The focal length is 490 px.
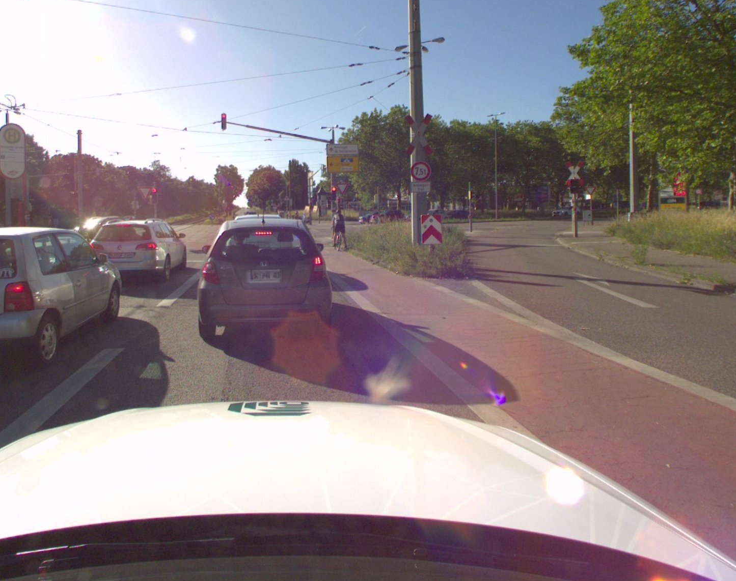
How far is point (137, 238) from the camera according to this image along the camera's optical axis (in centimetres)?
1026

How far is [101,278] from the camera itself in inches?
243

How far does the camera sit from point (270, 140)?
25.3 m

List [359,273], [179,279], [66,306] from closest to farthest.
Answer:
[66,306]
[179,279]
[359,273]

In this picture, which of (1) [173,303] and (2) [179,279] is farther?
(2) [179,279]

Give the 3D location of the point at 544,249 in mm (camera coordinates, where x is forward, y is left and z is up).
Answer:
(21670, -6709, 1776)

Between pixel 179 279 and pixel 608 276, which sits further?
pixel 608 276

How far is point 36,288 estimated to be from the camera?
14.5 feet

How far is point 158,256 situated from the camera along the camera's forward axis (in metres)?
10.6

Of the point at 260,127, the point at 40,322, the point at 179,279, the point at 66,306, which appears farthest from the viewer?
the point at 260,127

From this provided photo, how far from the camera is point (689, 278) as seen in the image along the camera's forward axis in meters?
12.7

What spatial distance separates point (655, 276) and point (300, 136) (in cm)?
1992

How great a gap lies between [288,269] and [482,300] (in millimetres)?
4503

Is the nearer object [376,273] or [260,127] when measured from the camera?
[376,273]

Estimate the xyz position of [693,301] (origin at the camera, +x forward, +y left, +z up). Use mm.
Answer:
(10045, -5375, -71)

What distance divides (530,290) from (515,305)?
6.32ft

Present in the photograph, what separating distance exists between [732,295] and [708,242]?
269 inches

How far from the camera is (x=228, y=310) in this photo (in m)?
5.73

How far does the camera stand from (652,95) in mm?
24982

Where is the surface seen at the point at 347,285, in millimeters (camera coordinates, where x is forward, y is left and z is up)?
(10840, 531, 119)

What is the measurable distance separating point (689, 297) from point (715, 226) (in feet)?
29.7

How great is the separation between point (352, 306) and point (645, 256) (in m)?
12.4

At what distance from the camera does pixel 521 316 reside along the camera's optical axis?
8.15m
